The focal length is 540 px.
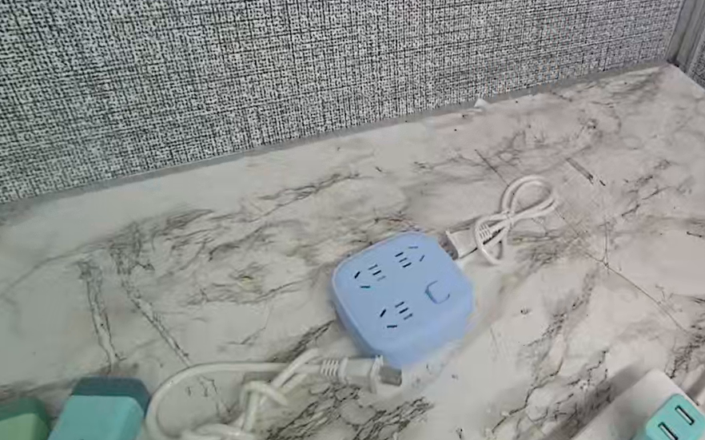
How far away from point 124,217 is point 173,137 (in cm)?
9.8

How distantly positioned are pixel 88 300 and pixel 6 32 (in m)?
0.214

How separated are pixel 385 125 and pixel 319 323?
276 mm

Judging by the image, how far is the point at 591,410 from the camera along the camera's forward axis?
38.1 cm

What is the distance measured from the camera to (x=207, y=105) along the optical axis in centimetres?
58.4

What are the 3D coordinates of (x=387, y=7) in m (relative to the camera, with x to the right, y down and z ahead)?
(0.040, -0.216, 0.575)

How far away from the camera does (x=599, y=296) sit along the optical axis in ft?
1.456

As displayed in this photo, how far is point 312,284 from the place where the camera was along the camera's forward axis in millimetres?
474

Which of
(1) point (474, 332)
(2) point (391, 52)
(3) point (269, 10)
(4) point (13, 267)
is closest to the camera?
(1) point (474, 332)

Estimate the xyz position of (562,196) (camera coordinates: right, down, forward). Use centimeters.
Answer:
(21.8, -2.1, 52.3)

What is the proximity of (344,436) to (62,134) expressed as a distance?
0.373m

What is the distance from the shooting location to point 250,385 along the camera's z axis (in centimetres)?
39.1

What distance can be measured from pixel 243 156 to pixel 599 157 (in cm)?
39.3

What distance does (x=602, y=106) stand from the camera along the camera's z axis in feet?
2.060

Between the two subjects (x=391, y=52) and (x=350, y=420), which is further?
(x=391, y=52)

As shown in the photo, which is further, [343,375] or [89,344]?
[89,344]

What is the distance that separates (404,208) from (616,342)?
0.224 m

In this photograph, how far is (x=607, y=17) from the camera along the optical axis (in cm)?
67.2

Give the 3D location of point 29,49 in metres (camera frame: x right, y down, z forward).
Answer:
(-0.256, -0.135, 0.513)

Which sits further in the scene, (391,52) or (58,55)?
(391,52)

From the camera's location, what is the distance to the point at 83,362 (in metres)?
0.443

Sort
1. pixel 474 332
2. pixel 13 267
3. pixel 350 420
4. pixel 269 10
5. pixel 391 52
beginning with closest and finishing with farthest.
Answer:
pixel 350 420, pixel 474 332, pixel 13 267, pixel 269 10, pixel 391 52

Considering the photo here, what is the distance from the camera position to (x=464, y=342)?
0.427m
